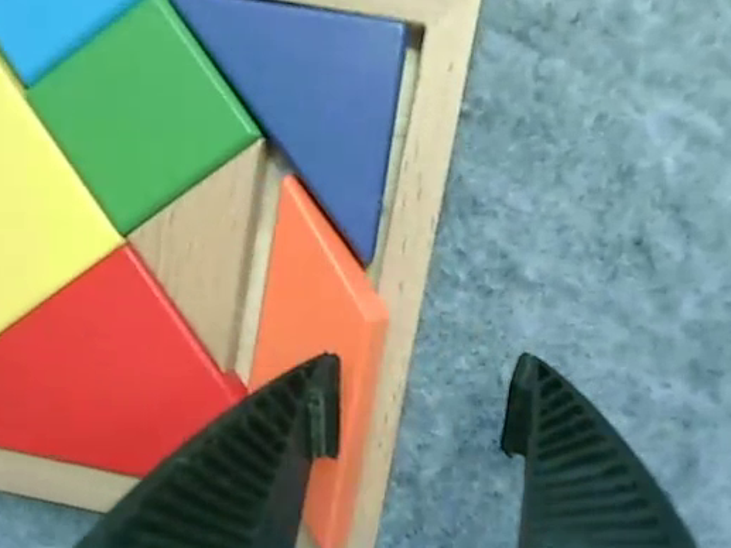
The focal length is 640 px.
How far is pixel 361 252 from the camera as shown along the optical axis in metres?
0.130

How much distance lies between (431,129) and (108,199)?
0.223 feet

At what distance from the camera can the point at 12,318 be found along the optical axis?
13.9 centimetres

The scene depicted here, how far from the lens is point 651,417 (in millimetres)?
132

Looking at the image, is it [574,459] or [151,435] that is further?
[151,435]

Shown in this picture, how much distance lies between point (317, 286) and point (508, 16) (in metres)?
0.067

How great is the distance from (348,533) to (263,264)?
60 millimetres

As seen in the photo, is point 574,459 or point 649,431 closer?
point 574,459

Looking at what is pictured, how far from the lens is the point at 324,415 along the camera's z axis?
0.377 ft

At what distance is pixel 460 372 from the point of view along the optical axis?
135mm

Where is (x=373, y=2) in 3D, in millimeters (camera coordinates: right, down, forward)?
(2, -54, 125)

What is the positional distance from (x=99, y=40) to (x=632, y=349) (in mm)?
126

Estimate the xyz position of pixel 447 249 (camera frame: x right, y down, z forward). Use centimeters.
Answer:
(1.7, -0.5, 13.3)

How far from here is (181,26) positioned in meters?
0.128

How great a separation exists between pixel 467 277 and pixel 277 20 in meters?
0.065

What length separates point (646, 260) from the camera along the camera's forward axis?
5.06 inches

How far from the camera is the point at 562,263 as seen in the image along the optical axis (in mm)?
130

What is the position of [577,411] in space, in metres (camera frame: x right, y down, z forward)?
(0.036, 0.023, 0.107)

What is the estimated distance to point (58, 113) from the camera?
0.133m

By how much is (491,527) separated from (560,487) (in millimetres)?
54
